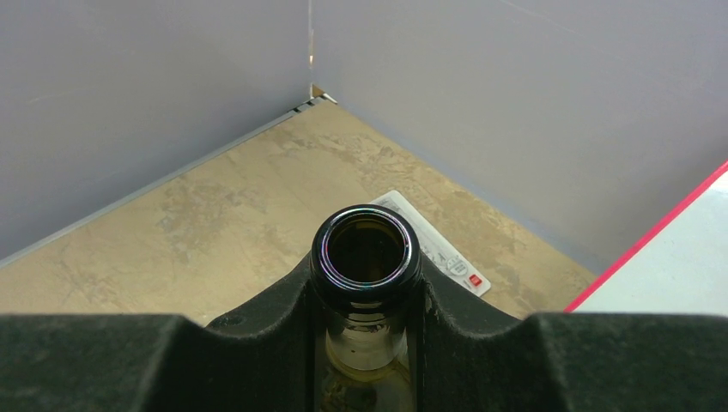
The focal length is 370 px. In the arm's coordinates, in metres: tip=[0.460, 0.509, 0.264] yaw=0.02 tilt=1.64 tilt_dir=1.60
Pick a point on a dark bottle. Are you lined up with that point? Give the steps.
Dark bottle: pixel (365, 251)
Spot straight below the gripper: below the picture
Gap right in the picture ≈ -0.002 m
Gap up in the picture ≈ -0.018 m (measured parallel to the ground, though from here the point appears above the landing spot)
Picture right, in the arm's axes = (cos(yaw), sin(yaw)) = (cos(0.02), sin(0.02)) = (1.000, 0.020)
Picture up, in the arm's axes = (-sin(yaw), cos(yaw)) = (-0.020, 1.000)
Move = gap right * picture right + gap up * picture up = -0.002 * (1.000, 0.020) + (-0.018) * (-0.020, 1.000) = (-0.002, -0.018) m
New position = tip + move = (0.460, 0.509) + (-0.002, -0.018) = (0.458, 0.491) m
Distance to move = sqrt((-0.002)^2 + (-0.018)^2) = 0.018 m
Lined up (within 0.02 m)? 0.018 < 0.02, so yes
